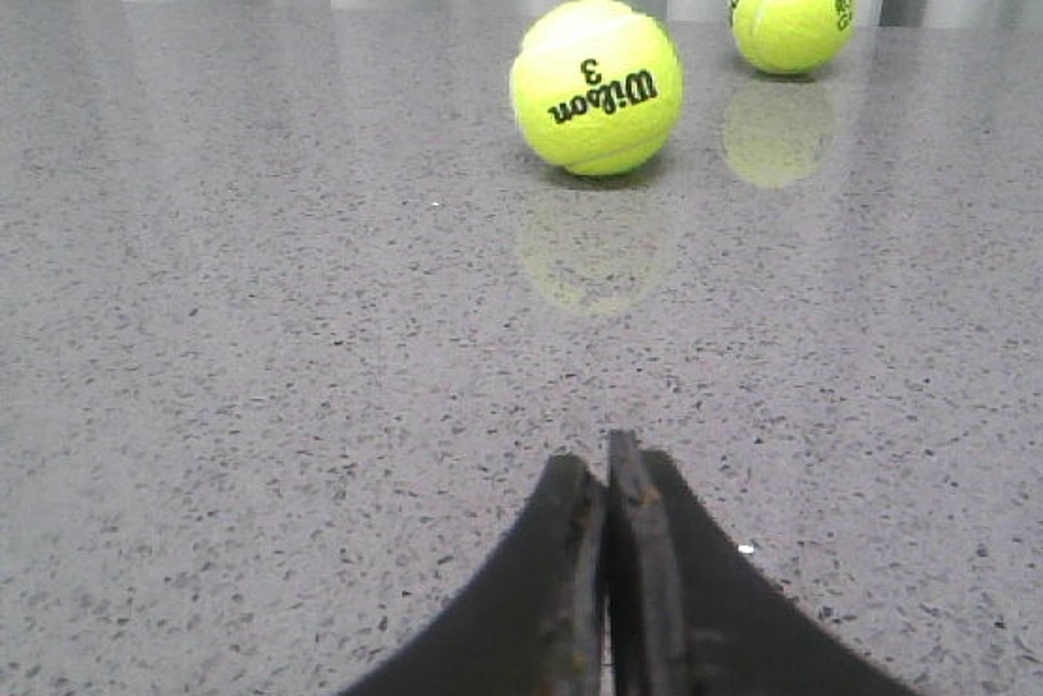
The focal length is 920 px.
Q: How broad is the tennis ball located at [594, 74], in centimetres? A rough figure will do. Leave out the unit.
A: 6
